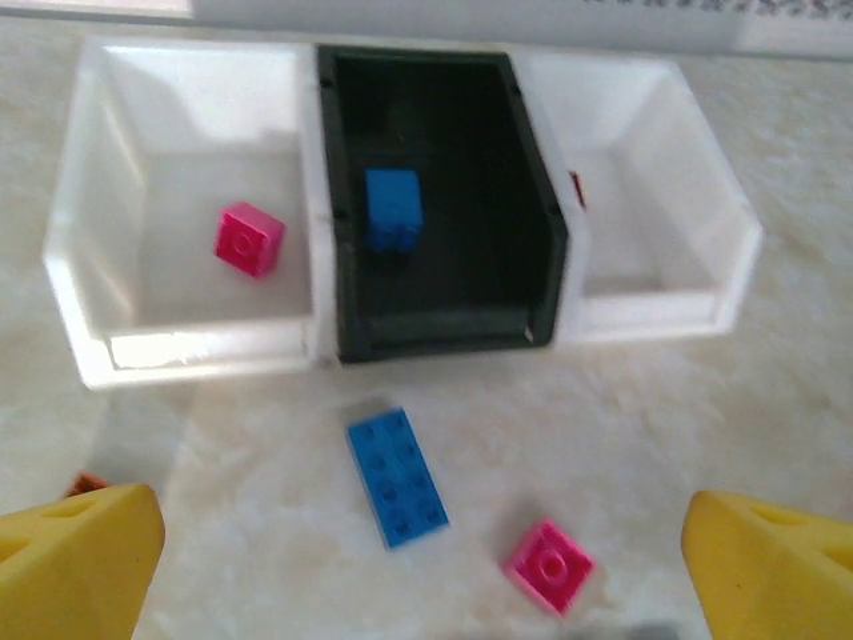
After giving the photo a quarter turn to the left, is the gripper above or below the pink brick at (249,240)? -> Above.
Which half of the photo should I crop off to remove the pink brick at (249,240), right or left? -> Left.
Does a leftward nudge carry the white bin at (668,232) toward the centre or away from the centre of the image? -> Toward the centre.
